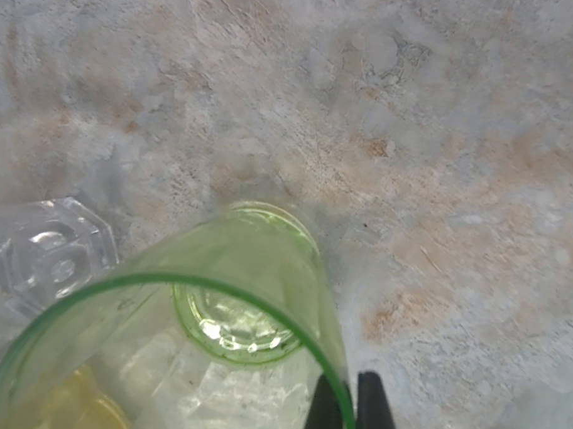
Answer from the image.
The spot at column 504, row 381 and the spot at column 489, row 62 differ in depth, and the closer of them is the spot at column 489, row 62.
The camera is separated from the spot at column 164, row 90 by 163 mm.
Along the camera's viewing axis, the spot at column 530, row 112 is 136 mm out.
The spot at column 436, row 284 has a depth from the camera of 157 mm.
